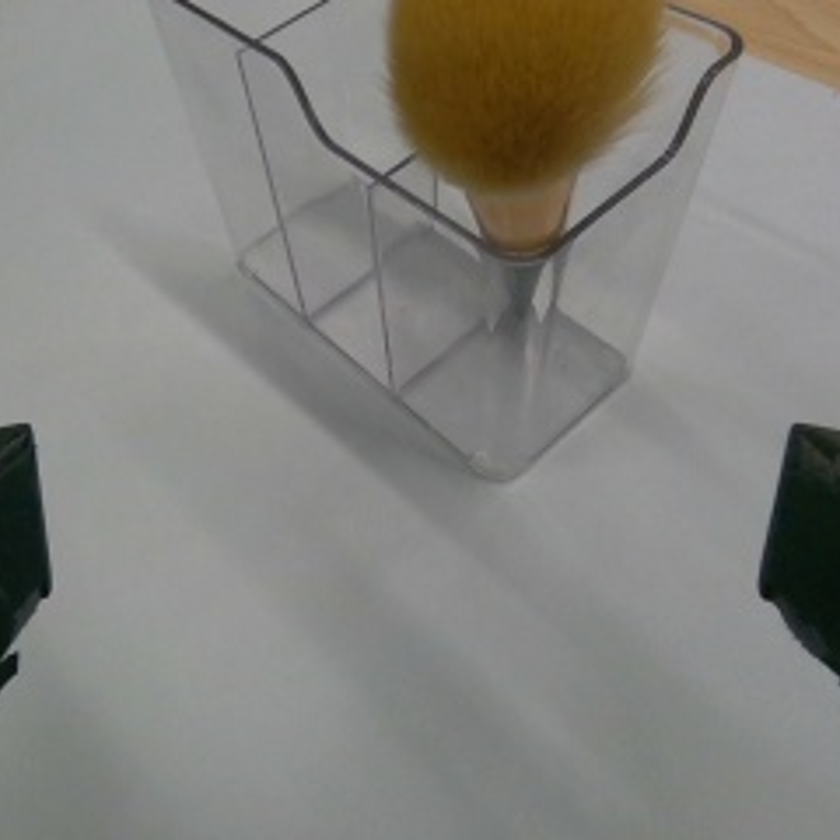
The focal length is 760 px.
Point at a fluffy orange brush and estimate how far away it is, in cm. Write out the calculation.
Pixel: (519, 75)
Edge pixels: (404, 127), (621, 127)
Size in pixels = 621 − 404 = 217 px
Physical size ≈ 2.2 cm
Distance from the camera = focal length × physical size ÷ size in pixels = 760 × 2.2 ÷ 217 = 7.7 cm
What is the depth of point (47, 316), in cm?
26.6
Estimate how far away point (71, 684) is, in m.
0.19
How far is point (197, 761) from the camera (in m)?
0.18
